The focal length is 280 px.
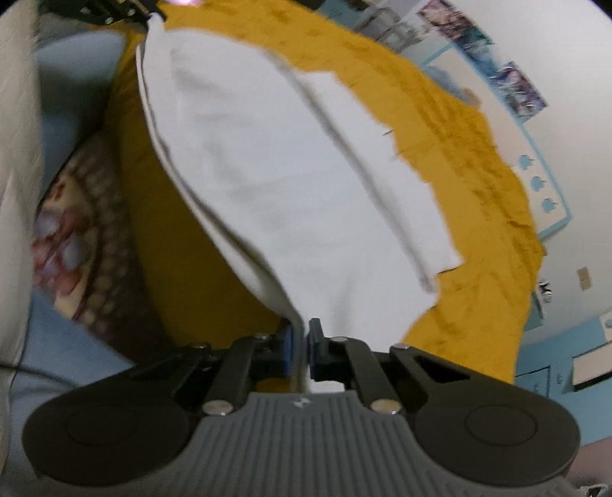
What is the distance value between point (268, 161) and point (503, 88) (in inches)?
85.81

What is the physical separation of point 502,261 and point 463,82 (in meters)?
1.605

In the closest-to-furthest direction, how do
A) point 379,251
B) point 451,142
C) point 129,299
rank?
point 129,299 < point 379,251 < point 451,142

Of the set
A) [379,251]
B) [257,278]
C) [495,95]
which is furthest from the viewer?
[495,95]

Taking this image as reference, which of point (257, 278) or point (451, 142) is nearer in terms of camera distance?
point (257, 278)

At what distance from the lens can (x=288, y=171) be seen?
29.5 cm

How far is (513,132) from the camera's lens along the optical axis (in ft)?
4.766

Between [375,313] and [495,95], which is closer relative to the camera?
[375,313]

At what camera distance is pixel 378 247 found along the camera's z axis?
13.35 inches

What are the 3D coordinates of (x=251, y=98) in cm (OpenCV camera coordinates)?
(-6.1, -19.5, 31.0)

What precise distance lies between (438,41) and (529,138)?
1038mm

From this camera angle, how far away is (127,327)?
0.833 ft

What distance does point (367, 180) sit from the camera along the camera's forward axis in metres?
0.426

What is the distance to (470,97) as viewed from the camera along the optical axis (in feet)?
5.163

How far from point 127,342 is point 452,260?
21.24 inches

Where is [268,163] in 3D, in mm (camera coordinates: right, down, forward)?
(-33, -95, 278)

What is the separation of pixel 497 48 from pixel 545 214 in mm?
1278

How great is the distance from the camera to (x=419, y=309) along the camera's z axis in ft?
1.082

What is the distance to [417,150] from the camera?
2.352ft

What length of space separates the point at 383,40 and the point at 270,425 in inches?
97.20

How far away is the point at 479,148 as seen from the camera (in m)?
1.280

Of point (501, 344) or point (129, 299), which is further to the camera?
point (501, 344)

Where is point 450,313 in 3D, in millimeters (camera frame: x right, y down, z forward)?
(226, 85, 388)
